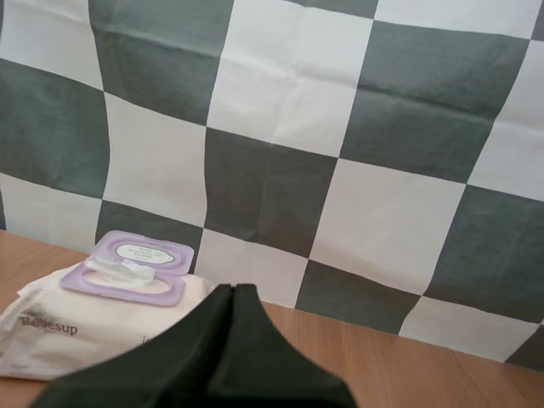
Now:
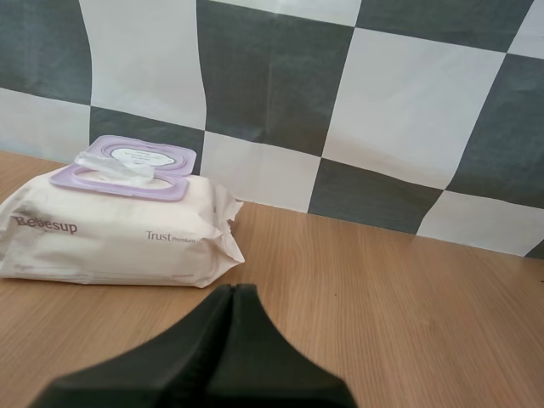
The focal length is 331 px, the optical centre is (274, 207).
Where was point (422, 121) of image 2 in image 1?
[398, 234]
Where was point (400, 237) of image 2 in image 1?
[383, 337]
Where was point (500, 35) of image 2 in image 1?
[459, 170]
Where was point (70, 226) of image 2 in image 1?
[71, 328]
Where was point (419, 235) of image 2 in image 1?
[401, 335]
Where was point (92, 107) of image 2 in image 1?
[103, 201]
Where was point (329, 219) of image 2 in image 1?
[314, 317]
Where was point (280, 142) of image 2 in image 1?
[271, 243]
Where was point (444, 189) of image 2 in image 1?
[421, 295]
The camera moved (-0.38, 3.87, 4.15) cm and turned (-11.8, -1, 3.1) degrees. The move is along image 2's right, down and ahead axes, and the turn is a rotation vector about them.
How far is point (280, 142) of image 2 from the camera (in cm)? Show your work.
In image 1: (271, 243)
Lens distortion: small
With the camera's turn undone = (271, 243) rotated by (11.8, 1, -3.1) degrees = (277, 175)
Parallax in y = 175 - 142 = 33 px
Pixels from centre = 175 - 207 = -32 px
Depth = (focal length · move down - pixels from centre · move ahead) / parallax = (331 · 3.87 - (-32) · 4.15) / 33 = (1280.97 - (-132.8)) / 33 = 1413.77 / 33 = 42.8 cm
